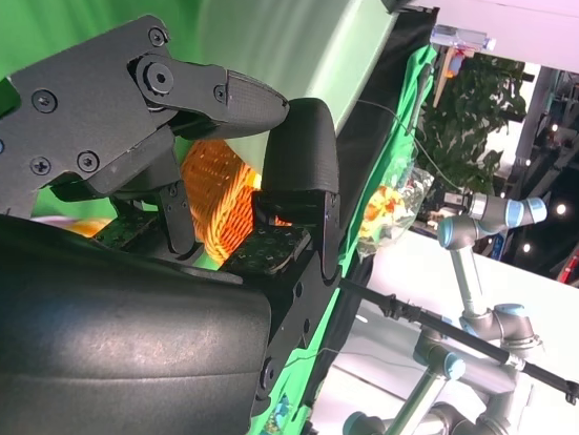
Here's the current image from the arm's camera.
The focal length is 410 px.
Measured from the camera, the spot at <508, 253> is 6.24 m away.
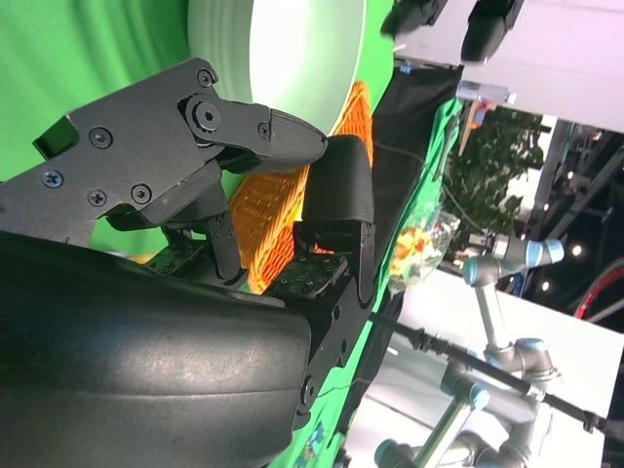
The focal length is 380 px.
Measured from the camera, the spot at <259, 156> is 0.13 m away.
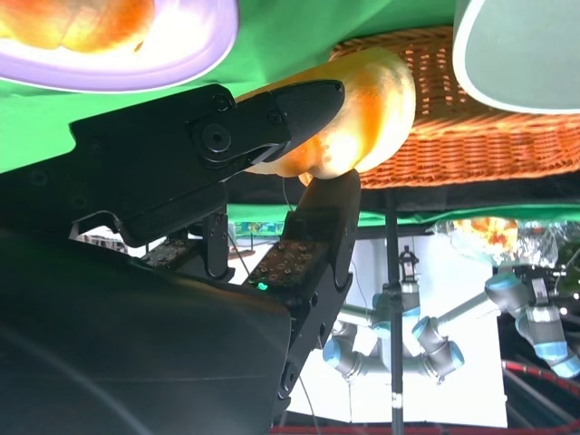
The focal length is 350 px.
Measured from the camera, the spot at <451, 311> is 1.52 m away.
